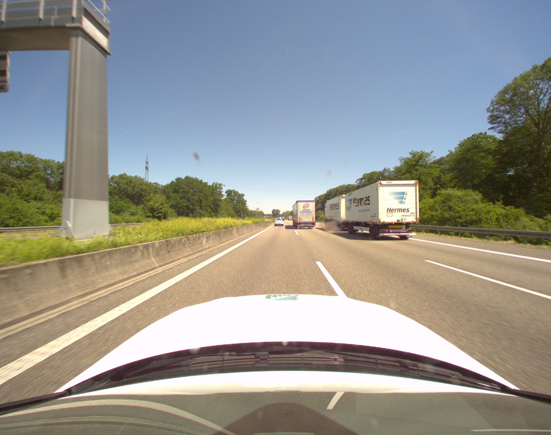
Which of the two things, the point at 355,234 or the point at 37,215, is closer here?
the point at 355,234

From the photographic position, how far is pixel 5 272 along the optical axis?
318 cm

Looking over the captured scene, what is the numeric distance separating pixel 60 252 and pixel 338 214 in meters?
22.1

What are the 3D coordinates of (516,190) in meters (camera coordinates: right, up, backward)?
(42.60, 4.51, -37.12)

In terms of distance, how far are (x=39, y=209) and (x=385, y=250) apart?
1517 inches

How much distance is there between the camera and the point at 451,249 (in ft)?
31.2

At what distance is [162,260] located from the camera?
6.88 metres

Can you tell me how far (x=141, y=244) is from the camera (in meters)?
6.10

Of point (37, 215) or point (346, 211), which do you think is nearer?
point (346, 211)

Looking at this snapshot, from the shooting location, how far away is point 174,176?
55.1 m

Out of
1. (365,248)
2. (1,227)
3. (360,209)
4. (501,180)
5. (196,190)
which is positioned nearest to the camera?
(365,248)

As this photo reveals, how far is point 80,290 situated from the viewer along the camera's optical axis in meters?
4.10

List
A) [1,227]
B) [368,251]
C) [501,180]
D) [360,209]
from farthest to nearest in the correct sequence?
[501,180], [1,227], [360,209], [368,251]

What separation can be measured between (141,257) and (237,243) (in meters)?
6.99

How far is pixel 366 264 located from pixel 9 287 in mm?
7792

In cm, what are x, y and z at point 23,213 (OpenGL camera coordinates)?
(-2581, 22, -2084)

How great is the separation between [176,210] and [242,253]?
5501cm

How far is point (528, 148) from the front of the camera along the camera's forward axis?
33.1m

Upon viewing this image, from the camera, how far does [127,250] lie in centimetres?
553

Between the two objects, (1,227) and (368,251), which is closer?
(368,251)

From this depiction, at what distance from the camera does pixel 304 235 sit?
17.7 m

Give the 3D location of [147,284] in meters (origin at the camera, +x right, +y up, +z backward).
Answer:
(-3.12, -1.58, -4.86)

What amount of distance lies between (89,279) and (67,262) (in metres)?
0.56
